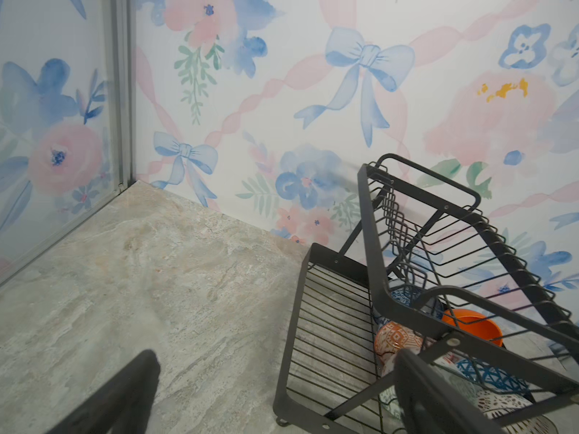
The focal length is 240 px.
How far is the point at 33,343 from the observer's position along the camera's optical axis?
266 mm

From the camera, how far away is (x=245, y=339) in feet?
1.212

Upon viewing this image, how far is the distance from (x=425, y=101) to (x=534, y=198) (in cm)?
30.0

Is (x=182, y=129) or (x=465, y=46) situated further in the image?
(x=182, y=129)

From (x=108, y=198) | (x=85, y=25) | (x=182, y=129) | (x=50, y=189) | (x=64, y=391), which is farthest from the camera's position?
(x=108, y=198)

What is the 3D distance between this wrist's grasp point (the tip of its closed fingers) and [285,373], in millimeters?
237

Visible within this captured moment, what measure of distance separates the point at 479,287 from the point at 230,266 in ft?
2.030

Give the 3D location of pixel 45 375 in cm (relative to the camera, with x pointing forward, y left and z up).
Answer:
(25.2, 27.4, -16.5)

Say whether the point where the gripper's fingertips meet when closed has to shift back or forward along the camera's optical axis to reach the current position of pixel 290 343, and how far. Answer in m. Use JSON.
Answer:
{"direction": "forward", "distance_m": 0.232}

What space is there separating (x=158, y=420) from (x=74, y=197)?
15.85 inches

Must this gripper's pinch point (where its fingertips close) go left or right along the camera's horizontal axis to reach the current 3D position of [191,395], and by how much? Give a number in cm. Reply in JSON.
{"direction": "left", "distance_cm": 11.7}

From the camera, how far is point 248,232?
1.806 feet

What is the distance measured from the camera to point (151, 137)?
510mm

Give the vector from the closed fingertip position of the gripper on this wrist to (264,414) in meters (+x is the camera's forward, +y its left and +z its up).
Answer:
(0.215, 0.027, -0.186)

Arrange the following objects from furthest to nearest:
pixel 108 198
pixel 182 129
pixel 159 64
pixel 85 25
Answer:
1. pixel 108 198
2. pixel 182 129
3. pixel 159 64
4. pixel 85 25

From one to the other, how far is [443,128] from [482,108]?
0.202 feet

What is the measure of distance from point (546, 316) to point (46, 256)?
0.634 metres

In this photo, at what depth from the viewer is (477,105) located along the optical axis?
1.435 feet

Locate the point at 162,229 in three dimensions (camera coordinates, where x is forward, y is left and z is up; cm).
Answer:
(46.1, 25.0, -2.3)

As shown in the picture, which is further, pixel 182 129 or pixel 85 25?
pixel 182 129

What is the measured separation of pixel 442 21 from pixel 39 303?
26.74 inches

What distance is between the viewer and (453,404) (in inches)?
2.63

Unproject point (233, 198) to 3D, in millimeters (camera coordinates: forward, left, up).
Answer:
(570, 136, 39)

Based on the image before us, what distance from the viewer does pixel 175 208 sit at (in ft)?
1.694

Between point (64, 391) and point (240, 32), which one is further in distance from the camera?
point (240, 32)

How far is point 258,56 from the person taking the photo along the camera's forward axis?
42.3cm

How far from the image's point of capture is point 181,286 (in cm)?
39.1
